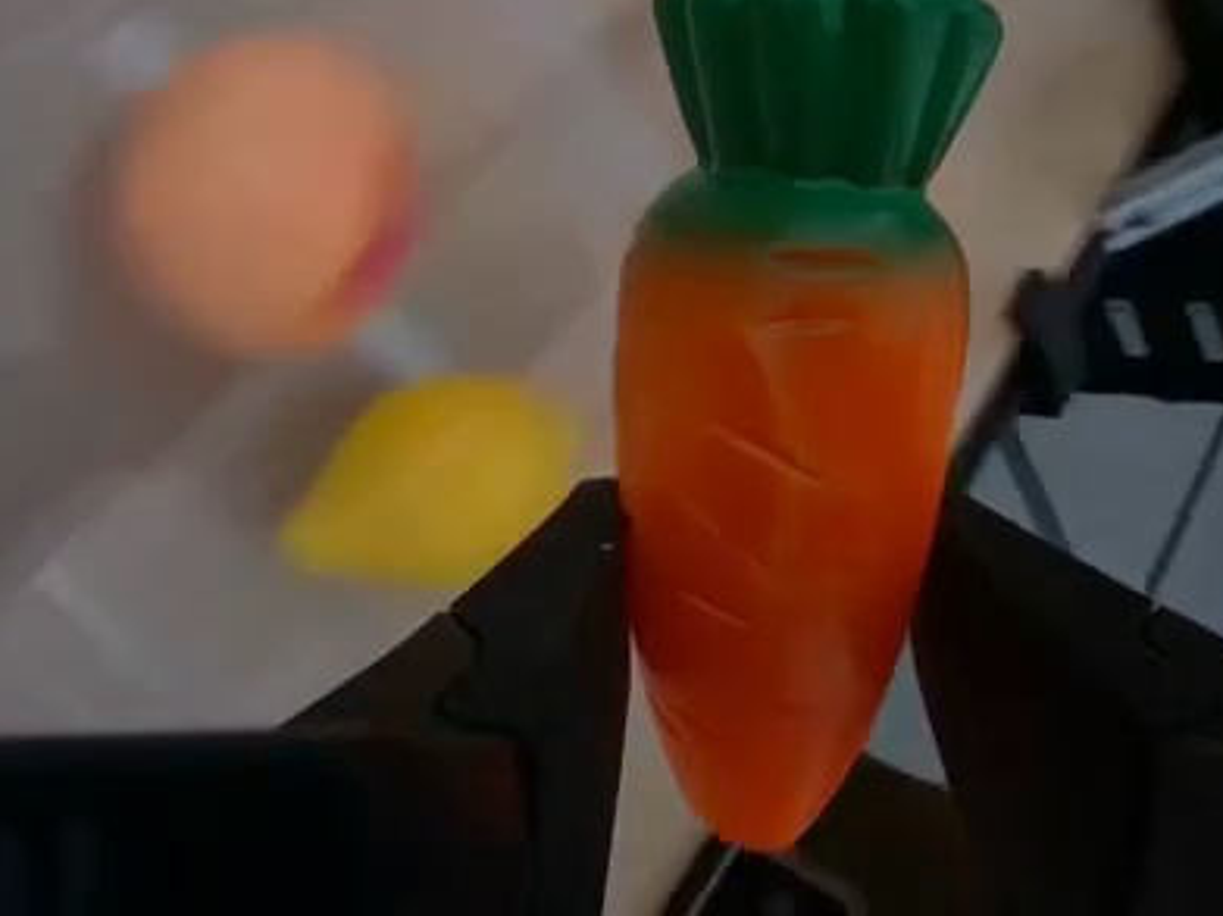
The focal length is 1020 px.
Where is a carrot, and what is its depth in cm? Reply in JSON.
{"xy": [833, 29], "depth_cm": 8.0}
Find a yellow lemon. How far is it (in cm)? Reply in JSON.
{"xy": [442, 479], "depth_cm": 19.4}
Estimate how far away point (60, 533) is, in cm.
18.6
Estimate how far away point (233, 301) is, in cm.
16.9
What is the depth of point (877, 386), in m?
0.083
